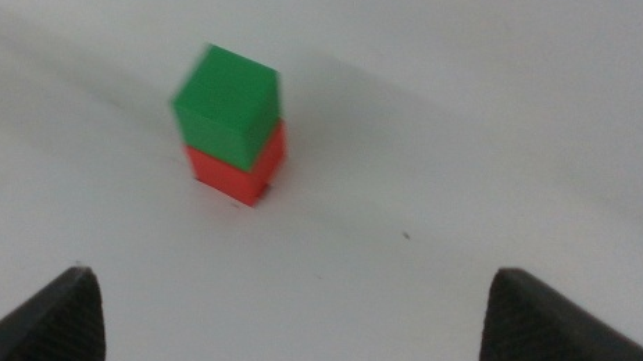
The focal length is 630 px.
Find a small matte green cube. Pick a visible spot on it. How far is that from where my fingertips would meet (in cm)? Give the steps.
Where the fingertips would meet: at (293, 317), depth ~ 11.9 cm
Small matte green cube: at (225, 103), depth ~ 38.2 cm
Ahead = object depth - fingertip depth = 38.2 - 11.9 = 26.3 cm
Right of the fingertips ~ -2.7 cm
Down from the fingertips ~ -6.0 cm
Distance = sqrt(ahead**2 + right**2 + down**2) = sqrt(26.3**2 + (-2.7)**2 + (-6.0)**2) = 27.1 cm
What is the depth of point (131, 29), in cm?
53.7
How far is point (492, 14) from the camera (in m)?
0.528
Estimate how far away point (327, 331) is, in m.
0.411
